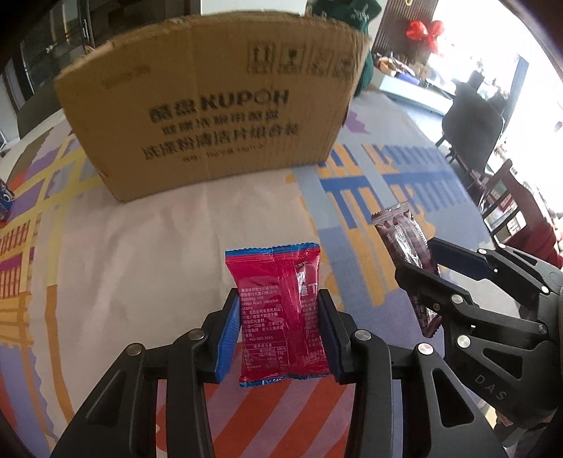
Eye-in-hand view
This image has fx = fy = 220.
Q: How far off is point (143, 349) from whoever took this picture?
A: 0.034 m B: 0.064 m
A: B
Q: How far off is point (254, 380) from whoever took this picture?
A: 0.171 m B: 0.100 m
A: B
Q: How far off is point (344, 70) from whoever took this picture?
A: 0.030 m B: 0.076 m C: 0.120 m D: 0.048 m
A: C
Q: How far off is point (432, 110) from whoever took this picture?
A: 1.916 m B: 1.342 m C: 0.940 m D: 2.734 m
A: A
